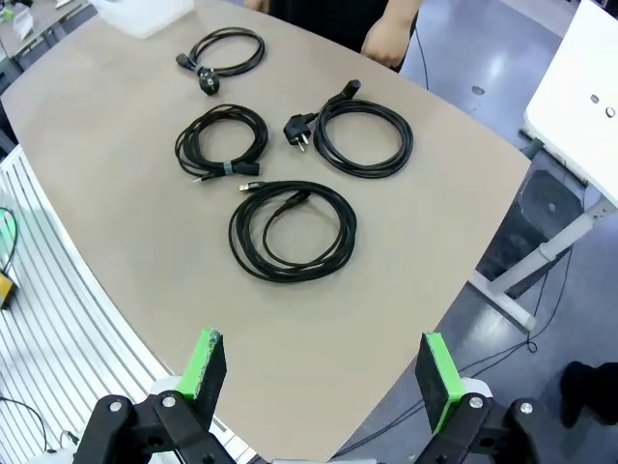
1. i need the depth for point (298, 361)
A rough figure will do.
Roughly 400mm.
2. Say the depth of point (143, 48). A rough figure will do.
Roughly 658mm.
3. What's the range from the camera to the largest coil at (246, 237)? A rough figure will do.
Roughly 449mm.
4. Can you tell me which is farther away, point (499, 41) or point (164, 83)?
Point (499, 41).
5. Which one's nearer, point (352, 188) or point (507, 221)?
Point (352, 188).
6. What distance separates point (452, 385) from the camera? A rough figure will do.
Roughly 97mm.
